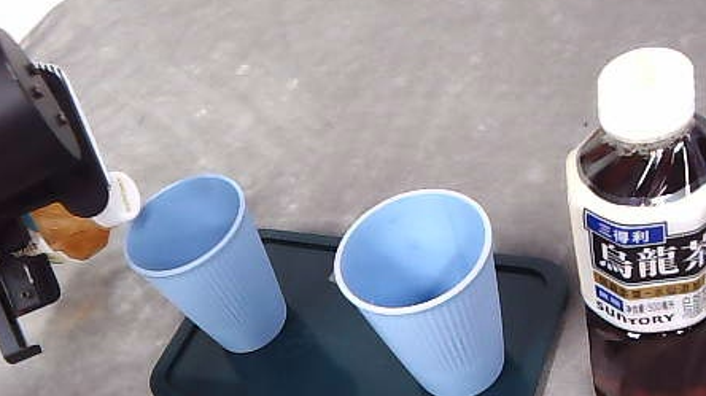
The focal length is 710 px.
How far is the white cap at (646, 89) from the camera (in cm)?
24.2
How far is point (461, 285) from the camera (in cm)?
33.8
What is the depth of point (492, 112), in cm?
56.7
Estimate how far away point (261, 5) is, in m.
0.806
